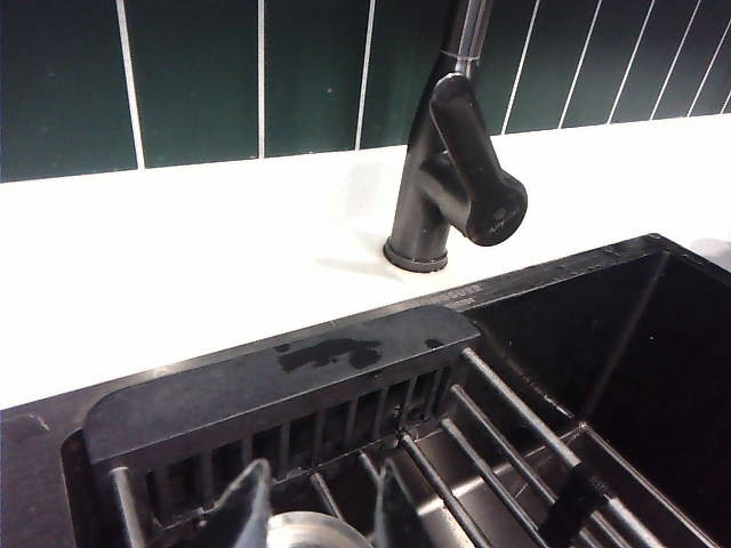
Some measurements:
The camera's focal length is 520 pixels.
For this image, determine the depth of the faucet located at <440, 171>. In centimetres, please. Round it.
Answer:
31 centimetres
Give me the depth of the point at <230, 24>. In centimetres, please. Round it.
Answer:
30 centimetres
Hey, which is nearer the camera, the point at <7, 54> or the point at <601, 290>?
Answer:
the point at <7, 54>
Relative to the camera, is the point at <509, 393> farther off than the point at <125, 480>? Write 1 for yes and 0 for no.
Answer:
1
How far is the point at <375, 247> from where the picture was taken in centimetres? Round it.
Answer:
39 centimetres
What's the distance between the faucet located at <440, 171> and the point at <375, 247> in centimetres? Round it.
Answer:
10 centimetres
